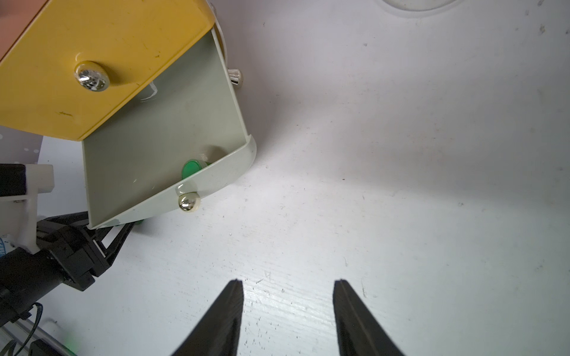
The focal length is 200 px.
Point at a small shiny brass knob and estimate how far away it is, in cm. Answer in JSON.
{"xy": [92, 77], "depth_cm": 17.1}
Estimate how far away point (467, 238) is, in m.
0.18
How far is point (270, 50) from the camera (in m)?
0.28
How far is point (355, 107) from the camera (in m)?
0.23
